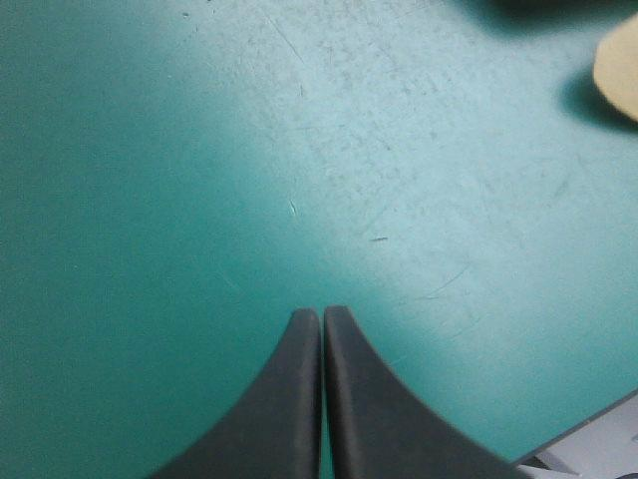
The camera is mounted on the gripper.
Operator: Depth of the spot at (581, 287) from the viewer? Answer in a sentence.
Robot: The z-distance from the camera to the spot at (581, 287) is 253 millimetres.
Operator: Estimate the distance between the camera and the spot at (361, 136). Answer in a sentence.
Robot: The camera's distance to the spot at (361, 136) comes out to 278 millimetres.
Operator: From the camera, how far is the spot at (306, 157)? Answer in a sentence.
Robot: The spot at (306, 157) has a depth from the camera of 280 millimetres.
Operator: Compute the depth of the spot at (541, 445) in camera coordinates. Answer in a sentence.
Robot: Along the camera's viewing axis, the spot at (541, 445) is 246 millimetres out.
Operator: What's the distance from my viewpoint to the spot at (169, 254)? Answer in a sentence.
Robot: Relative to the camera, the spot at (169, 254) sits at a depth of 282 millimetres.
Operator: What's the spatial distance between the spot at (541, 445) and the spot at (306, 157)? Answer in a sentence.
Robot: Between the spot at (541, 445) and the spot at (306, 157), the distance is 191 millimetres.
Operator: Distance of the spot at (439, 382) from the lens? Answer in a sentence.
Robot: From the viewpoint of this photo, the spot at (439, 382) is 255 millimetres away.
Operator: What's the range from the camera to the spot at (430, 72)? Answer in a sentence.
Robot: Looking through the camera, the spot at (430, 72) is about 279 millimetres away.
